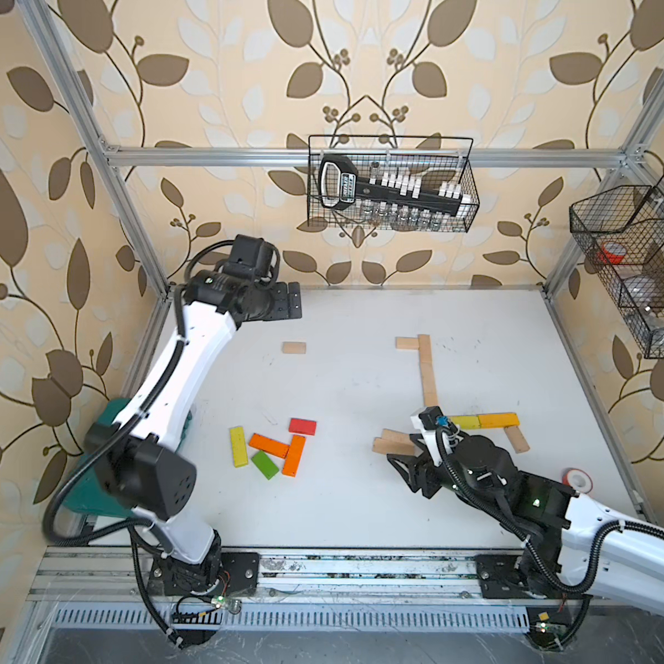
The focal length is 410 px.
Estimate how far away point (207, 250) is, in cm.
72.4
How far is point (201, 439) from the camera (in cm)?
93.9
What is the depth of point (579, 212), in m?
0.868
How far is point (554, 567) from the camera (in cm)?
62.7
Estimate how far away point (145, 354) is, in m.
1.136
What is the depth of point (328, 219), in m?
1.106
